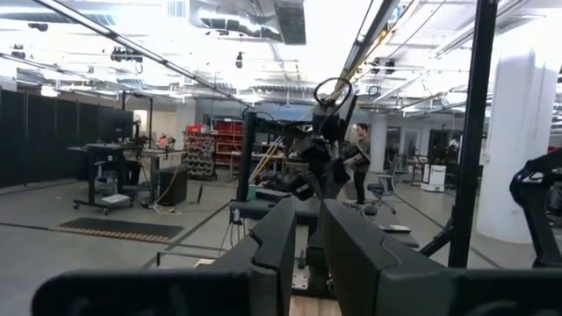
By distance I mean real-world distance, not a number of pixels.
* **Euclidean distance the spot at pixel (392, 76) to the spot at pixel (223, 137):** 10.0 ft
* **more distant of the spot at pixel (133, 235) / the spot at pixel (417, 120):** The spot at pixel (417, 120)
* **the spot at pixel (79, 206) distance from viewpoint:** 10.6 ft
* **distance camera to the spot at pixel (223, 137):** 16.5 ft
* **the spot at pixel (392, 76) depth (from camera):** 15.4 ft
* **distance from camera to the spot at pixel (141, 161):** 14.6 ft
